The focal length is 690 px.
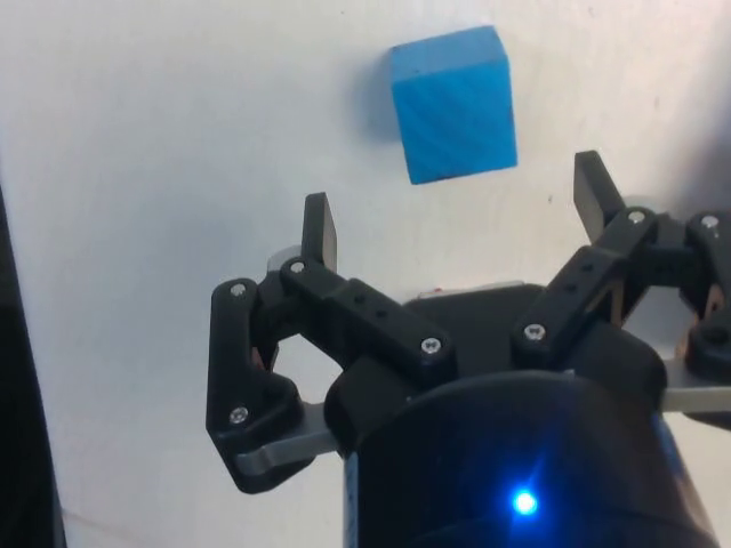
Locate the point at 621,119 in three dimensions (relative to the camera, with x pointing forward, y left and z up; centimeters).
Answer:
(35.0, -12.7, 8.4)

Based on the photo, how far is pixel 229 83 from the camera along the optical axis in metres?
0.34

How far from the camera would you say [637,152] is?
36.0cm

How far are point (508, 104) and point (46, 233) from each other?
0.27 m

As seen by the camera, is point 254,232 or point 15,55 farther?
point 254,232

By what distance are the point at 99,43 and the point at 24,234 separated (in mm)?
127

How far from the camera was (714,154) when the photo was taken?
36.0 centimetres

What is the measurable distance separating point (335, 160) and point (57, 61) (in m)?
0.14

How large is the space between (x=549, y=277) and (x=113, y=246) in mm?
254

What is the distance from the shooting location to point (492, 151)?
0.30m

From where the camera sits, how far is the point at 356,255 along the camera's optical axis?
1.315 feet

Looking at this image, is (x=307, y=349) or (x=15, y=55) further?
(x=307, y=349)

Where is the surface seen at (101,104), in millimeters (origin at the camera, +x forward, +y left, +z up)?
(354, 135, 92)

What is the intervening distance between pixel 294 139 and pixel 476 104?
0.11m

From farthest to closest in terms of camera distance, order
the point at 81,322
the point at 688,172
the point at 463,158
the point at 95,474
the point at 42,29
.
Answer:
the point at 95,474 > the point at 81,322 > the point at 688,172 > the point at 42,29 > the point at 463,158

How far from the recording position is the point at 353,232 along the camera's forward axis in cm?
39.2

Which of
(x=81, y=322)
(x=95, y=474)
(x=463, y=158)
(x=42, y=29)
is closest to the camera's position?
(x=463, y=158)

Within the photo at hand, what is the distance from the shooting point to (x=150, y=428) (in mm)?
490

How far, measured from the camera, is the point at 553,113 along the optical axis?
349mm

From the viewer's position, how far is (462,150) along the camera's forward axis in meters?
0.30

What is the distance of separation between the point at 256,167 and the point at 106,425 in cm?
23.4

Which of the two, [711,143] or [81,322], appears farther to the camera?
[81,322]

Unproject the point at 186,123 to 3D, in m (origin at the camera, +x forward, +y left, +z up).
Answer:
(0.358, 0.093, 0.083)
